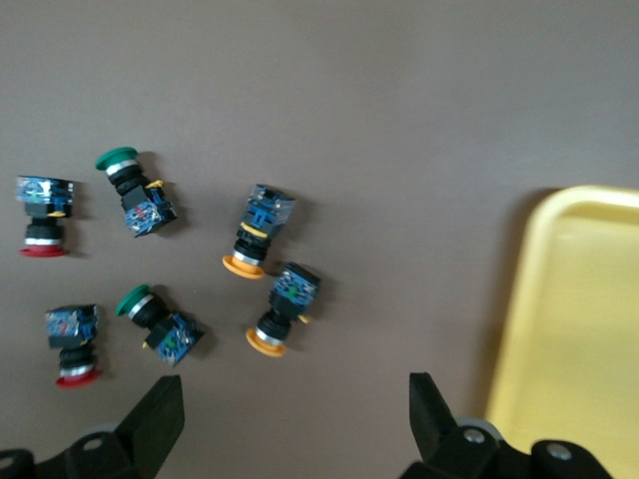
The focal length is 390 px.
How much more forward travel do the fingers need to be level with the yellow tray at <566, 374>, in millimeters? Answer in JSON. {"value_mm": 152}
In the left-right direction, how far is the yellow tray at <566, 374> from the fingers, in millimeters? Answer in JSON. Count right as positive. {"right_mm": 220}
